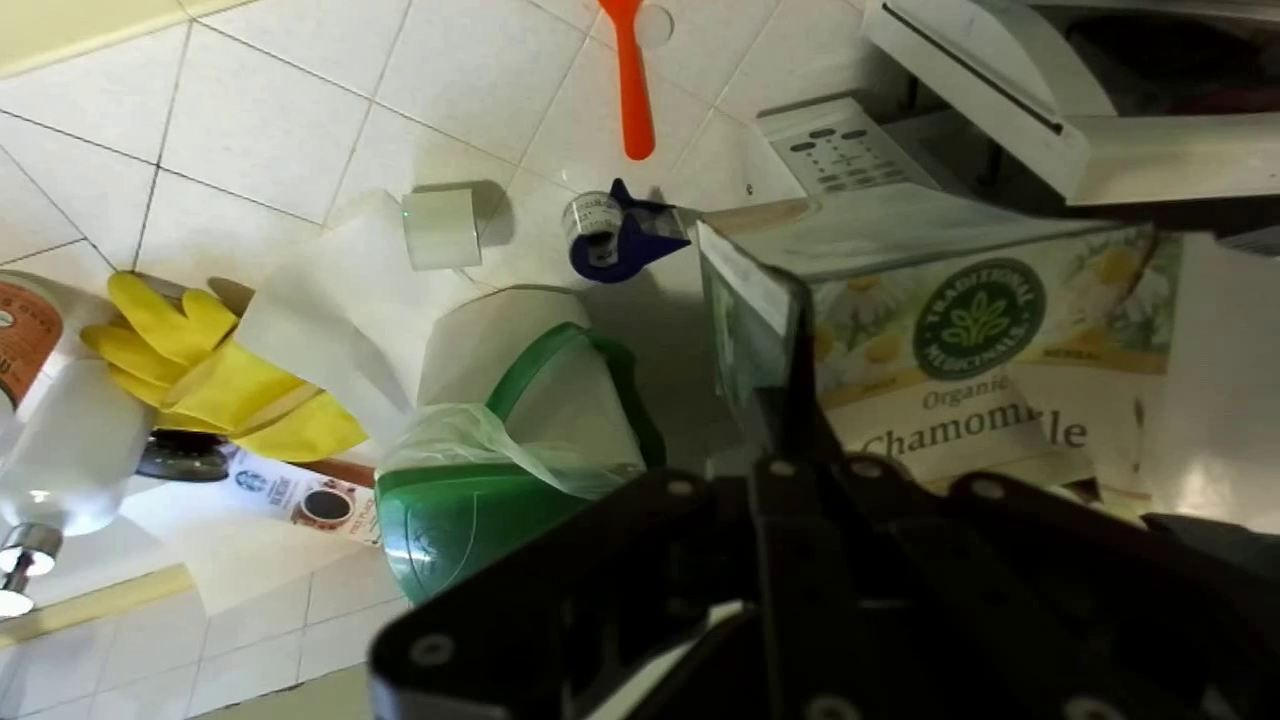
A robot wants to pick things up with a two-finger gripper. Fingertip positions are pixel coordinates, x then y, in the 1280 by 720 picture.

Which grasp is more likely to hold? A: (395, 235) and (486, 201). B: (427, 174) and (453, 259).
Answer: A

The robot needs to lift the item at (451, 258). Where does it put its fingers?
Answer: [[396, 251], [488, 192]]

